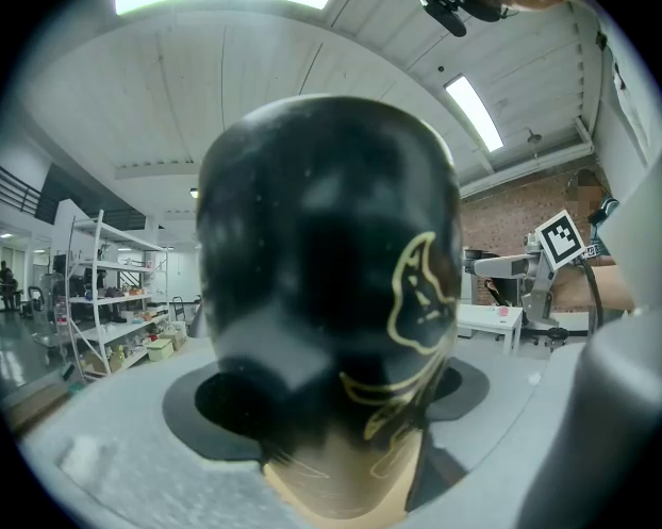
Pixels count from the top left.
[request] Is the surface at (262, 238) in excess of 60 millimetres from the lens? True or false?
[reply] true
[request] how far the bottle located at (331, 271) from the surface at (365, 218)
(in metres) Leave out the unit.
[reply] 0.037
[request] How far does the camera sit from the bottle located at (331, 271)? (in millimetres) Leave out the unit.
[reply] 94
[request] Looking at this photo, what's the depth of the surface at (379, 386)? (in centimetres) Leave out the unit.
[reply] 9.5
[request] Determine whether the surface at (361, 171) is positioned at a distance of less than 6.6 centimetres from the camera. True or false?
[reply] false
